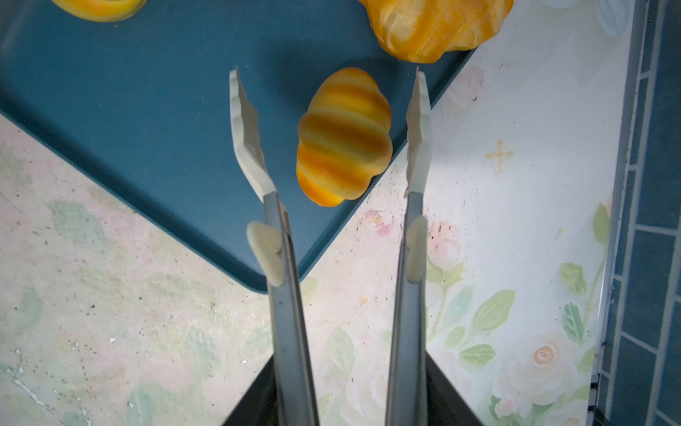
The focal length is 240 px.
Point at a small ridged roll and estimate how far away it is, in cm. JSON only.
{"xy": [342, 136], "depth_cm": 14.9}
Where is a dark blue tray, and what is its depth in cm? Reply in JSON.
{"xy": [147, 110], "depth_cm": 18.1}
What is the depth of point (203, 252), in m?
0.195
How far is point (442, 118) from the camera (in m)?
0.207
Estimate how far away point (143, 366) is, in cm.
21.7
